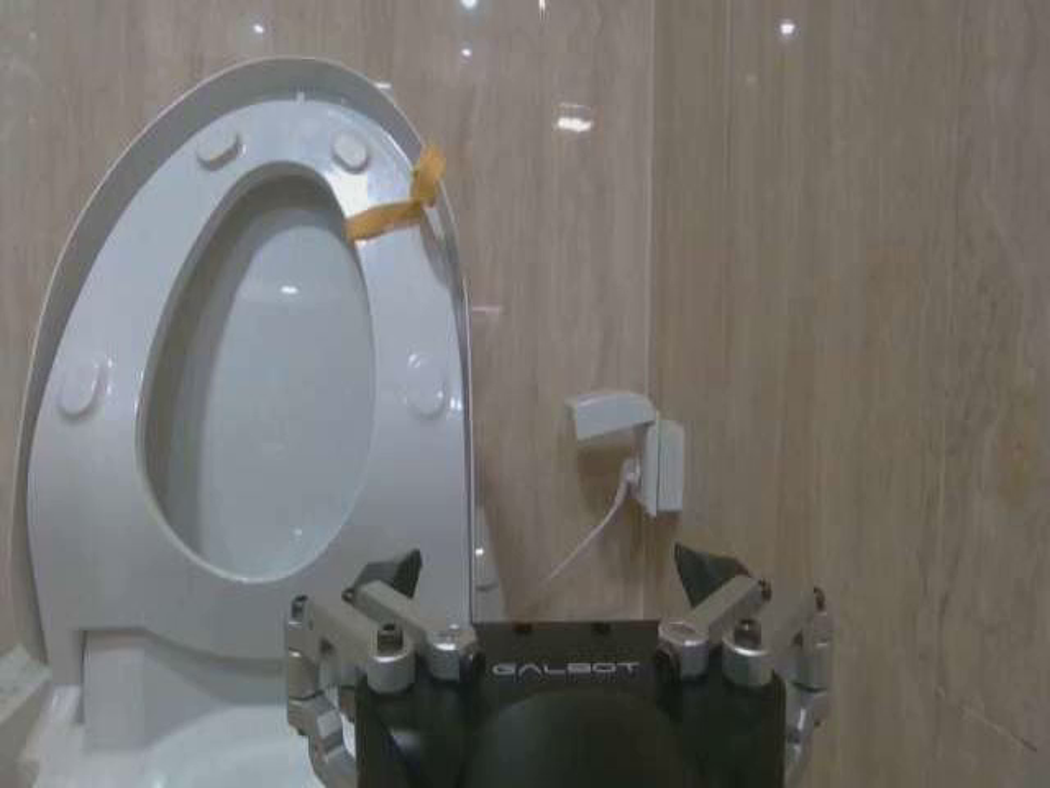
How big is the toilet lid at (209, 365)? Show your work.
Actual span ~ 36.3 cm
Endpoints: (31, 384), (465, 338)
Span in the image = sqrt((465 - 31)**2 + (384 - 338)**2) = 436 px
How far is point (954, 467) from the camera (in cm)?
33.3
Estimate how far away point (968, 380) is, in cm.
32.4
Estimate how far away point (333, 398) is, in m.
0.537
